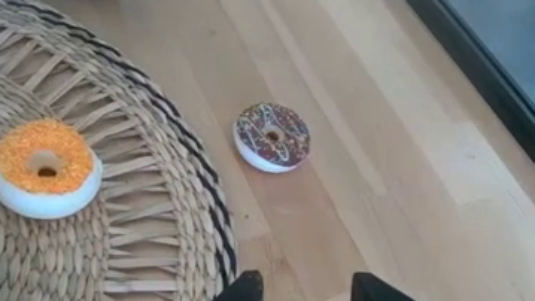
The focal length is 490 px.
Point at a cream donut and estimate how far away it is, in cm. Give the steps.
Pixel: (46, 166)
Edge pixels: (11, 131), (74, 212)
Size in the image = √((74 - 11)² + (212 - 131)²) = 103 px
Physical size ≈ 4.8 cm
Depth = focal length × physical size / size in the image = 490 × 4.8 / 103 = 22.8 cm
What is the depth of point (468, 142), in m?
0.374
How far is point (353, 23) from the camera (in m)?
0.414
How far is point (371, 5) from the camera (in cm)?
43.7
